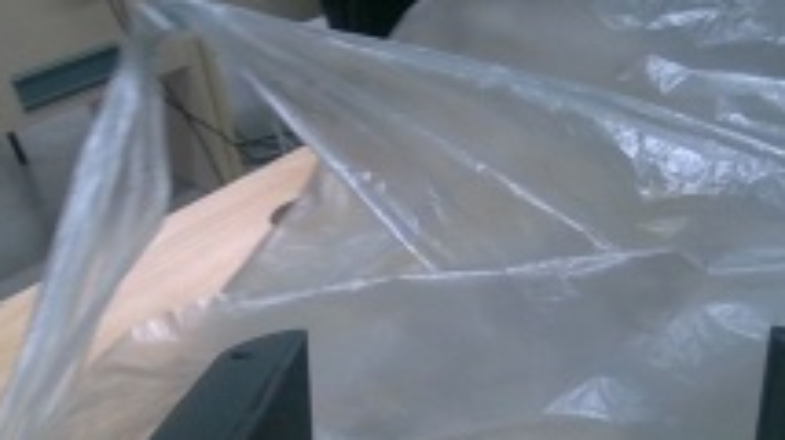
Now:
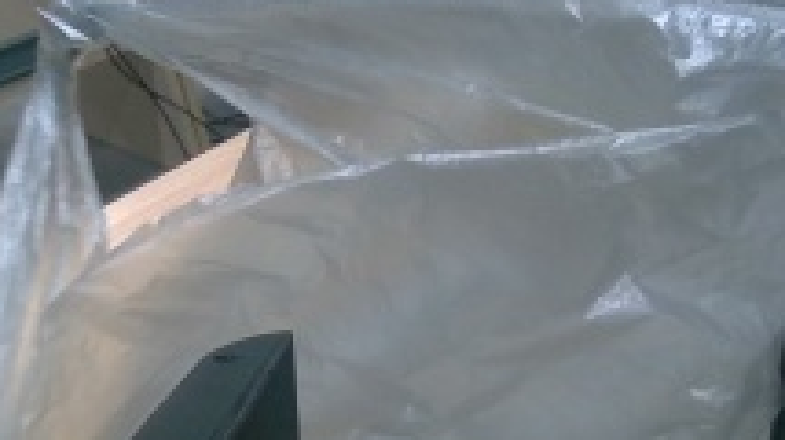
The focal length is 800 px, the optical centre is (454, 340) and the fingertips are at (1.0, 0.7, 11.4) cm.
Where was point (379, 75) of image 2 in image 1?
[412, 133]
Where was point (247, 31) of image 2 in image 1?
[312, 65]
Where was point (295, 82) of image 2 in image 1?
[344, 119]
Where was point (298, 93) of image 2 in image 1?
[345, 129]
